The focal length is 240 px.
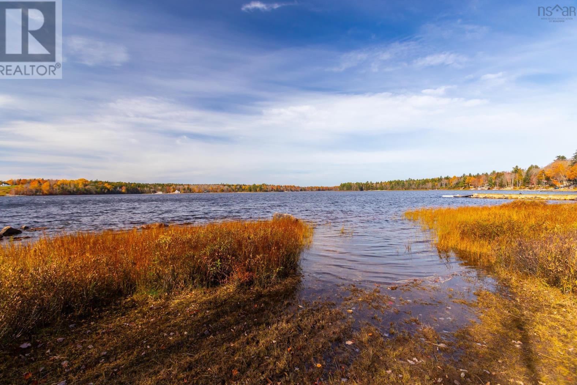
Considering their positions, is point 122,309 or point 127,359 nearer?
point 127,359

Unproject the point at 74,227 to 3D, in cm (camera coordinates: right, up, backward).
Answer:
(-1983, -333, -2228)

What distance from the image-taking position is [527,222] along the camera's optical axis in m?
13.4

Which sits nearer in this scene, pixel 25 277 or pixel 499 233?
pixel 25 277

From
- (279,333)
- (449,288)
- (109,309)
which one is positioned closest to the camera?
(279,333)

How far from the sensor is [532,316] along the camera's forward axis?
587 cm

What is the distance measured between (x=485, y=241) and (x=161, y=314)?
1518cm

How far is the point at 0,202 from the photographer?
74114 millimetres

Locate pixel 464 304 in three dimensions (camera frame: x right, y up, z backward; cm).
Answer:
(498, -320, -684)

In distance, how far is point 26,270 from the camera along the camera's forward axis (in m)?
5.97

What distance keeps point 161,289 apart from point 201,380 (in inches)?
169

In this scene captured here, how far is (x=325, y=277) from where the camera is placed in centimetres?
946

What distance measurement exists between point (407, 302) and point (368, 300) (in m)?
1.10

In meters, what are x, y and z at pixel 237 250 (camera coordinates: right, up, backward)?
(-1.91, -2.19, -9.00)

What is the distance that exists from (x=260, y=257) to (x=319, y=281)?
2.37 m

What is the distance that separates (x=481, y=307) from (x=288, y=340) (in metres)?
5.43

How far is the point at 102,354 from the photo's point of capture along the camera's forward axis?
442 cm

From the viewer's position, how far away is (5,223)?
27.6m

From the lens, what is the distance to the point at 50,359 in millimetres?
4275

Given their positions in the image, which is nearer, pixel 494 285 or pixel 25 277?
pixel 25 277

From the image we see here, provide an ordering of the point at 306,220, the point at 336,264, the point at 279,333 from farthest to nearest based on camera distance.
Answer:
the point at 306,220 > the point at 336,264 > the point at 279,333

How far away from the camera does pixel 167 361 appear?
14.0 feet

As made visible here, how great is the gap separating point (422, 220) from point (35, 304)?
2804 cm
